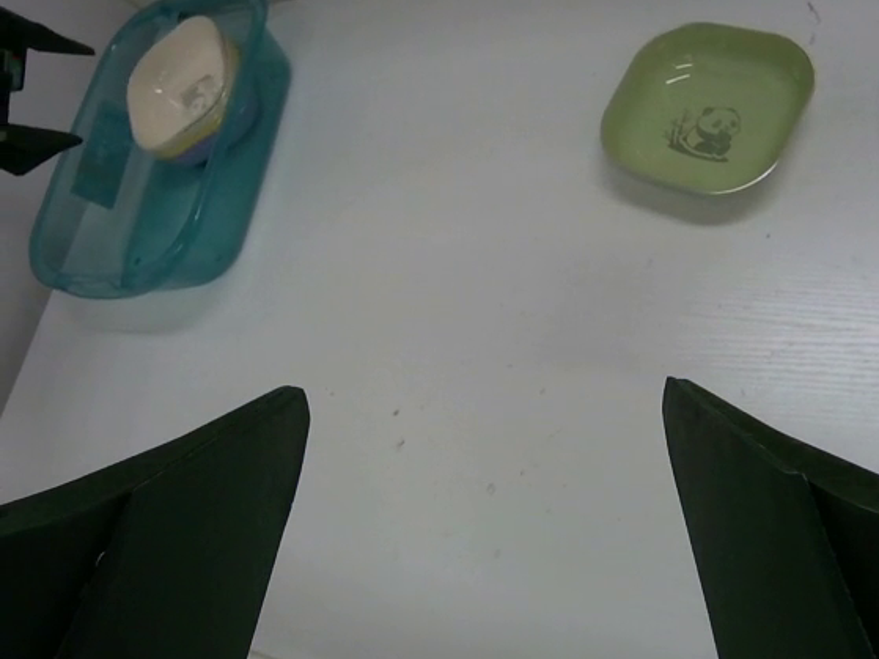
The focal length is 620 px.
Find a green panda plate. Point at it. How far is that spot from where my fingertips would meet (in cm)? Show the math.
Where the fingertips would meet: pixel (484, 396), depth ≈ 14.9 cm
Green panda plate: pixel (703, 110), depth ≈ 50.0 cm
Forward = object depth - fingertip depth = 50.0 - 14.9 = 35.1 cm
Right of the fingertips ≈ 16.4 cm
Down from the fingertips ≈ -18.5 cm
Distance = √(forward² + right² + down²) = √(35.1² + 16.4² + (-18.5)²) = 42.9 cm
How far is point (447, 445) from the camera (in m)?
0.489
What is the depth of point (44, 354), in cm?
71.6
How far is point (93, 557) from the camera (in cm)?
7.3
